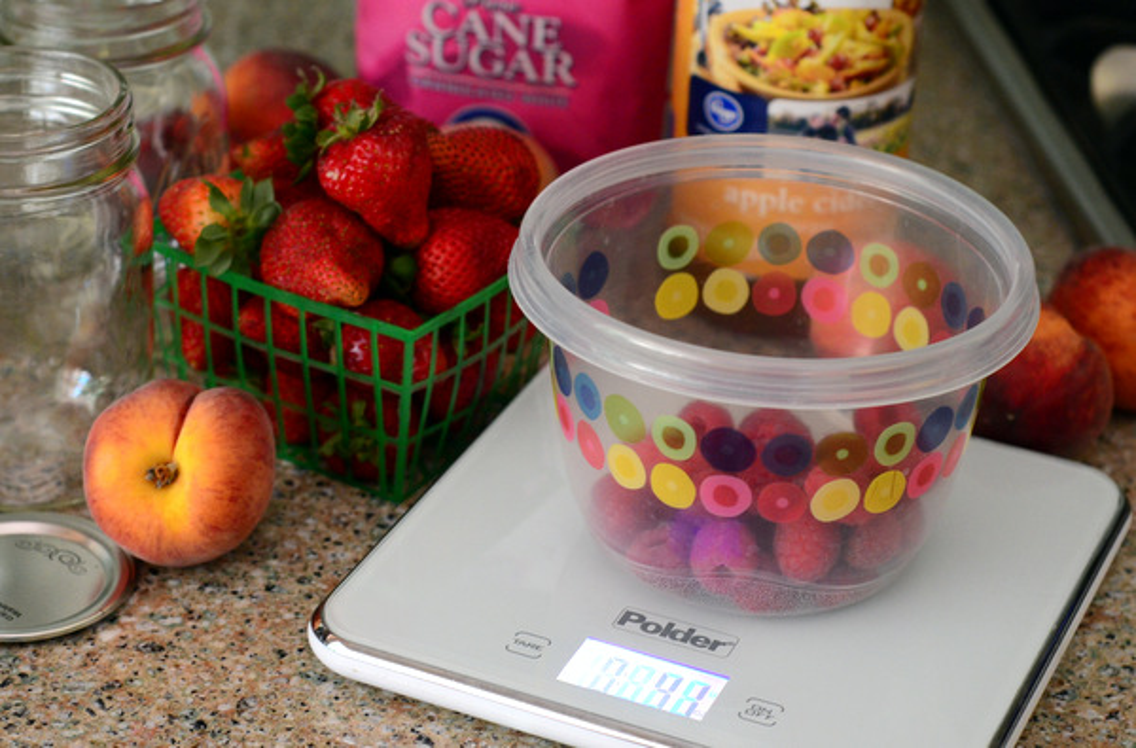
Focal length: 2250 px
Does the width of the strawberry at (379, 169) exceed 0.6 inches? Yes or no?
Yes.
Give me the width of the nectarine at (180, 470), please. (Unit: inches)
2.5 inches.
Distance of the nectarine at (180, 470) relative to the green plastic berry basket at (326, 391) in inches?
3.2 inches.
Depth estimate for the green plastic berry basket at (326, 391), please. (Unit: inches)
31.1 inches.
